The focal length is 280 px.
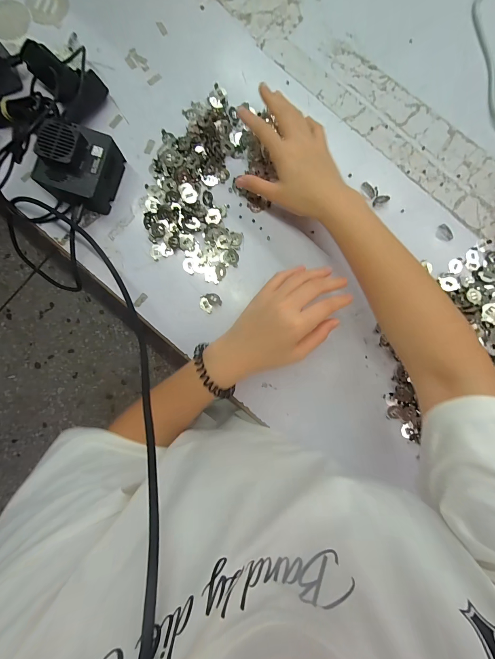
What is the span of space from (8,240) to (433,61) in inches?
58.45

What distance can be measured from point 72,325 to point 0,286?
0.34m

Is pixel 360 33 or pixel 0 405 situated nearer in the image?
pixel 360 33

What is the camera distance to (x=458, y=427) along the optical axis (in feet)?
0.70

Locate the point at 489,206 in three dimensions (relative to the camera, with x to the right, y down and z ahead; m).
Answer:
(0.322, -0.164, 0.372)

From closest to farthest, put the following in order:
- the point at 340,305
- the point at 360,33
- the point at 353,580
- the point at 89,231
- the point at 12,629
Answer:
the point at 12,629, the point at 353,580, the point at 340,305, the point at 89,231, the point at 360,33

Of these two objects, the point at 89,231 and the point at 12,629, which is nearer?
the point at 12,629

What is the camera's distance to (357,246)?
29.1cm

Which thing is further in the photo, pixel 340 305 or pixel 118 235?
pixel 118 235

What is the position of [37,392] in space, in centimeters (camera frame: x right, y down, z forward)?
(-87.5, 26.2, 116.4)

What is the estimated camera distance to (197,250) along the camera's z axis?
353 millimetres

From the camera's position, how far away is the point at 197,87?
36.5 cm

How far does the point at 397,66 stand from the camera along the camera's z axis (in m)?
0.49

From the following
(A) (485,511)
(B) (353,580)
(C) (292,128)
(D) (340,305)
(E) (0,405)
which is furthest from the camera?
(E) (0,405)

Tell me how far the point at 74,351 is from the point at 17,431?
406 millimetres

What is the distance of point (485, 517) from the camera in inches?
7.06

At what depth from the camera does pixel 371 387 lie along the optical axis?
35.7 cm

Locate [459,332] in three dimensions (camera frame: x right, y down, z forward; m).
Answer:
(0.187, 0.003, 0.248)

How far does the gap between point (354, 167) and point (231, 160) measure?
16.1 cm

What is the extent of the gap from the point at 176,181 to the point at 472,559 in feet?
1.44

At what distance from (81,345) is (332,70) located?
1.19 m

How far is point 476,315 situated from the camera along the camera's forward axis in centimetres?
34.0

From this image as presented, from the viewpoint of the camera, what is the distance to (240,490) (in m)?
0.20
